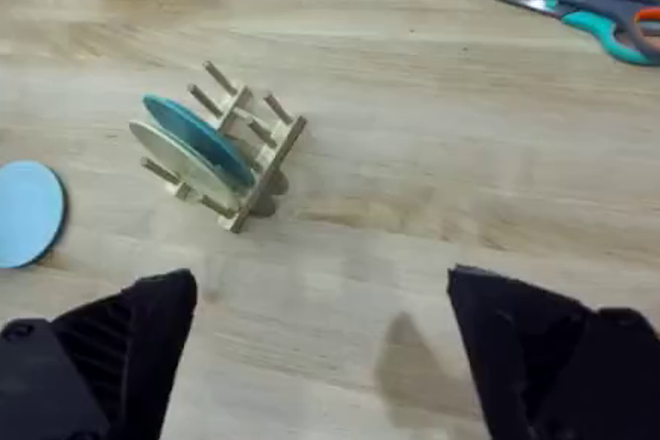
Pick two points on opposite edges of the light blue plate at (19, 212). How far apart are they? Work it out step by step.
Physical size ≈ 11.6 cm
Opposite edges: (18, 162), (18, 267)
Size in the image = 267 - 162 = 105 px
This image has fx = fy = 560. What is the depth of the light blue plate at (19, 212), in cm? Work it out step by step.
Distance = focal length × physical size / size in the image = 560 × 11.6 / 105 = 61.9 cm
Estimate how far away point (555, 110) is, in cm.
46.8
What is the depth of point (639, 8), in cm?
44.6
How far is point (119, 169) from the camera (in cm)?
56.8
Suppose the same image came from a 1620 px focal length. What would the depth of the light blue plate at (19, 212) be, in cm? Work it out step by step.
Distance = focal length × physical size / size in the image = 1620 × 11.6 / 105 = 179.0 cm
